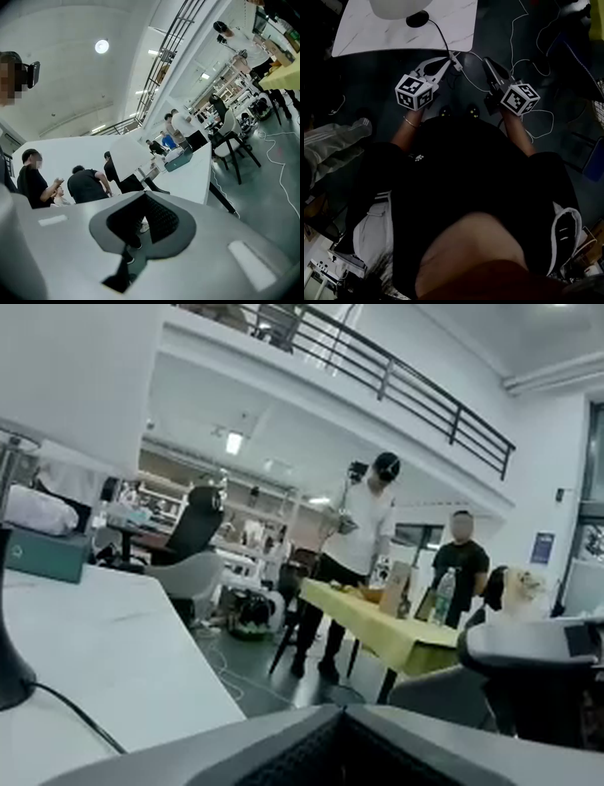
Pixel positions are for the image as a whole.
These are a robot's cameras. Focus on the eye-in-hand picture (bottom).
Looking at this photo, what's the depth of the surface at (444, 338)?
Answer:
About 382.5 cm.
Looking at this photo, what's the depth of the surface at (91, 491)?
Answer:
About 164.4 cm.
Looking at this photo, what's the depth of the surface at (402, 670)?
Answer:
About 102.6 cm.
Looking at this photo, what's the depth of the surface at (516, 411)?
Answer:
About 429.4 cm.
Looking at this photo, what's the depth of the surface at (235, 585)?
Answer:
About 293.2 cm.
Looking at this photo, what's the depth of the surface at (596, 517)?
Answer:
About 294.3 cm.
